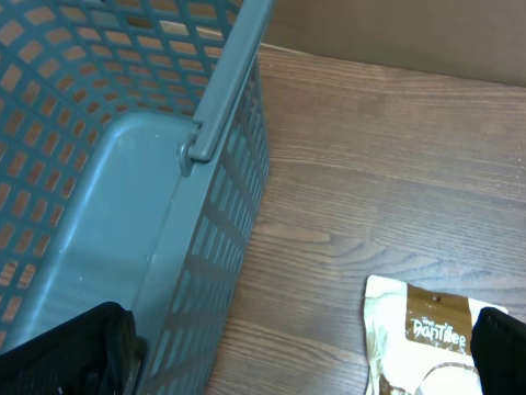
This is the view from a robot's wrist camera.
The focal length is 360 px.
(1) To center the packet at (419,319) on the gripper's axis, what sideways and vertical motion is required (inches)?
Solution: right by 5.0, down by 8.0
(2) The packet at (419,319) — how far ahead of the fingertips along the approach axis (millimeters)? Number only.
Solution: 205
